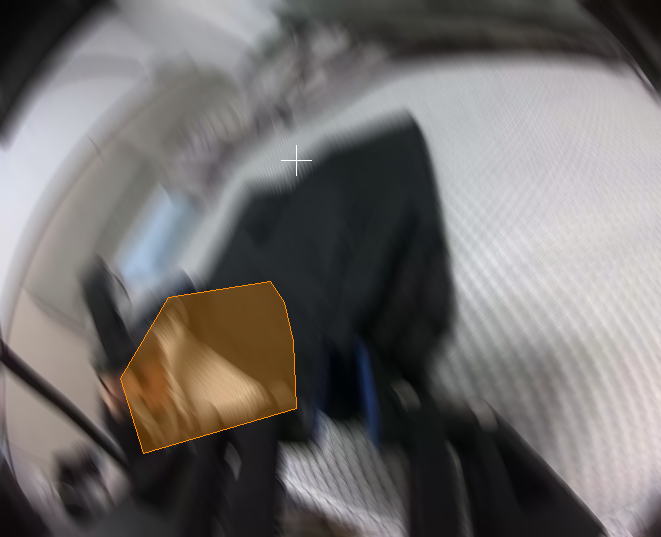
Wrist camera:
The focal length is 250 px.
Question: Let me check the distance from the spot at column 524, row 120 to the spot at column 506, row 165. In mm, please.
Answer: 91mm

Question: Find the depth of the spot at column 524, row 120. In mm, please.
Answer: 183mm

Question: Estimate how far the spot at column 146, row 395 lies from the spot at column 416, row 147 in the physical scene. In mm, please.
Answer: 443mm

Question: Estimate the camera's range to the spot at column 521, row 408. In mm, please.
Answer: 99mm

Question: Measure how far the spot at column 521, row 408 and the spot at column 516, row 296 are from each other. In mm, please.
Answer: 71mm

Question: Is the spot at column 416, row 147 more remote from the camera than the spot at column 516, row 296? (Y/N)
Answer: Y

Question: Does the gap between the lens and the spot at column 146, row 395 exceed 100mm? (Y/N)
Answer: Y

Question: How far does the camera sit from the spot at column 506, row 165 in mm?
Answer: 177mm

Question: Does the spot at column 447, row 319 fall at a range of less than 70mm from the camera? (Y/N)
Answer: N

